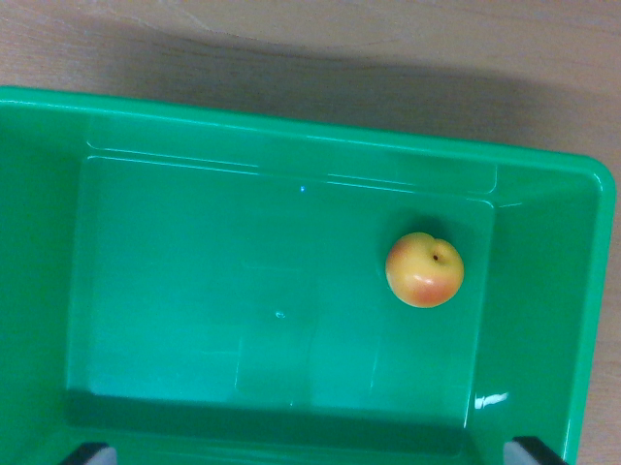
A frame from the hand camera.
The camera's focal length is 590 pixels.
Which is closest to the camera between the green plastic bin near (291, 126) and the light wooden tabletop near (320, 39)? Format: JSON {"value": "green plastic bin"}
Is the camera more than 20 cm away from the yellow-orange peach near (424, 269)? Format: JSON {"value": true}
